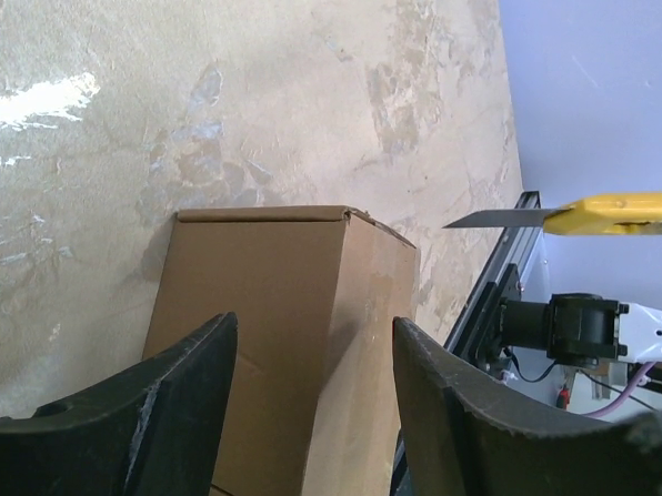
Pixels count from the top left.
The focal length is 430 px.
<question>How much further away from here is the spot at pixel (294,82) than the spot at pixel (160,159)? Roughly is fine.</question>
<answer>~7 cm</answer>
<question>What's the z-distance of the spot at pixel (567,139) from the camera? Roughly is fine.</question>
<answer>~70 cm</answer>
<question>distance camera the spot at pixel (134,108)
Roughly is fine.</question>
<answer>~20 cm</answer>
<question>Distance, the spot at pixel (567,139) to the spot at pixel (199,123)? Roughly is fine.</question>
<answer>~67 cm</answer>
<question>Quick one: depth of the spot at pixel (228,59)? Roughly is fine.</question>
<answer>~24 cm</answer>
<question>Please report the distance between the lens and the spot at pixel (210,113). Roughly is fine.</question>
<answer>~23 cm</answer>
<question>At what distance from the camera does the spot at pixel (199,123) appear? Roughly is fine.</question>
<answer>~22 cm</answer>
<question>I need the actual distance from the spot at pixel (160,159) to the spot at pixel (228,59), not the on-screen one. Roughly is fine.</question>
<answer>~7 cm</answer>
